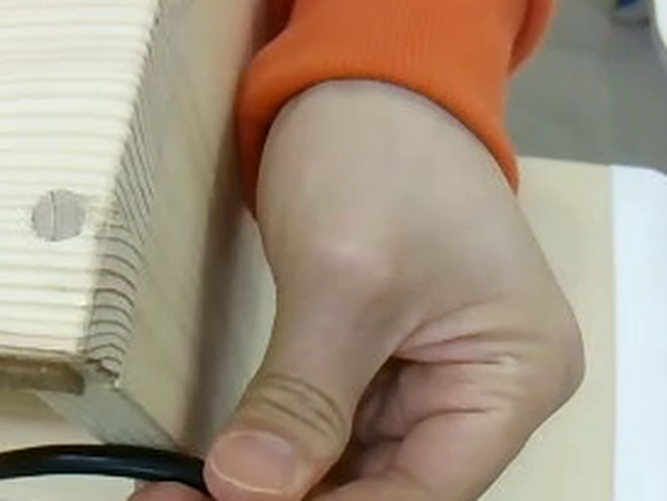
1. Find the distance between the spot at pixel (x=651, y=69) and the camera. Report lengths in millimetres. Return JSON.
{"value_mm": 1614}
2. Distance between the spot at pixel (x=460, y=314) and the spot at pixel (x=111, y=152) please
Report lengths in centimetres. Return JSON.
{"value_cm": 8}
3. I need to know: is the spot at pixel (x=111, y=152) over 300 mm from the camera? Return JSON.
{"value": false}
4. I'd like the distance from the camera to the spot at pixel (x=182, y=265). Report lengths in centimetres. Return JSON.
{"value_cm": 16}
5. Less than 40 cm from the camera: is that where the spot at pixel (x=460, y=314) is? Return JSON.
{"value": true}
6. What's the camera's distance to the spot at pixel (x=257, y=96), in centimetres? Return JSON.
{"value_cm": 19}
